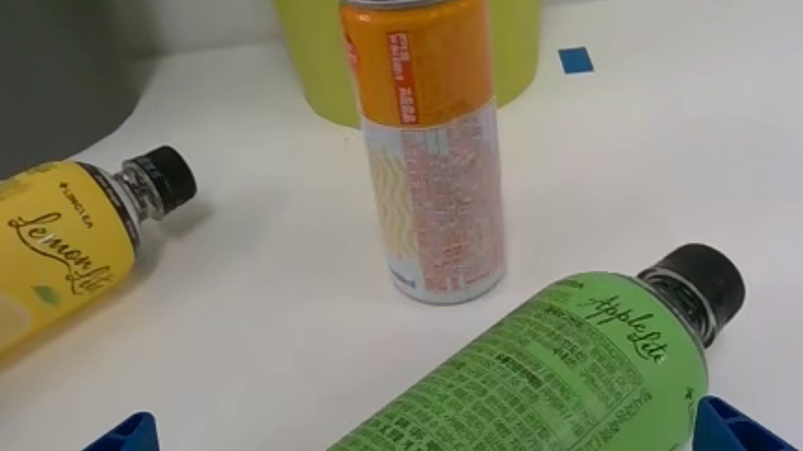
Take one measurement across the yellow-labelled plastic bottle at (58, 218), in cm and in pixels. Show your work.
Real span ~ 6.2 cm
Edge pixels: (28, 170), (105, 293)
Apparent span = sqrt((105 - 28)**2 + (293 - 170)**2) = 145 px
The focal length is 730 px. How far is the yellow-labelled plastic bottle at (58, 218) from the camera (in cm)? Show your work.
Distance = focal length * real span / apparent span = 730 * 6.2 / 145 = 31.2 cm
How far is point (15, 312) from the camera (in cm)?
29.6
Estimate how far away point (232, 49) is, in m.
0.57
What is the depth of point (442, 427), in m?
0.18
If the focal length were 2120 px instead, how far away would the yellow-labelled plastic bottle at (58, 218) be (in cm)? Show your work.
Distance = focal length * real span / apparent span = 2120 * 6.2 / 145 = 90.6 cm
